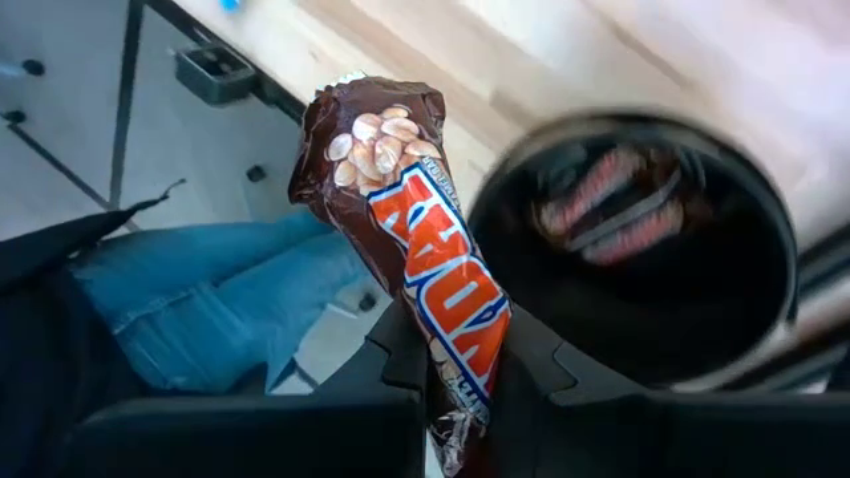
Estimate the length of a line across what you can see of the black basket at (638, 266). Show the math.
True size ≈ 14.4 cm
Edge pixels: (516, 146), (768, 332)
Size in the image = √((768 − 516)² + (332 − 146)²) = 313 px
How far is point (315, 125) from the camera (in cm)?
9.2
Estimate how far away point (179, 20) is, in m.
0.389
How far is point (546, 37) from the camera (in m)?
0.277
